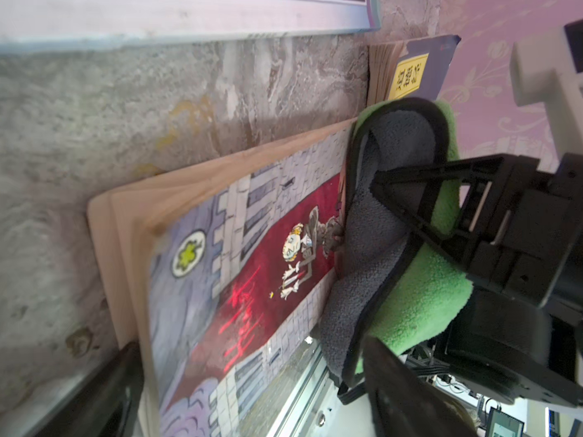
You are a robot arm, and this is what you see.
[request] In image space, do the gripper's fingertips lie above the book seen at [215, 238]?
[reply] no
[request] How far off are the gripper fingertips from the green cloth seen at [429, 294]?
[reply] roughly 14.1 centimeters
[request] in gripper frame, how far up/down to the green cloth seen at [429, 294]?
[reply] 4.7 centimeters down
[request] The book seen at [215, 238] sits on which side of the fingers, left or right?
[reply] left
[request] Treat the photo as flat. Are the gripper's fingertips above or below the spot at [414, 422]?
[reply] above
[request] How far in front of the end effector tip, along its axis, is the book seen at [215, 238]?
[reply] roughly 2.0 centimeters
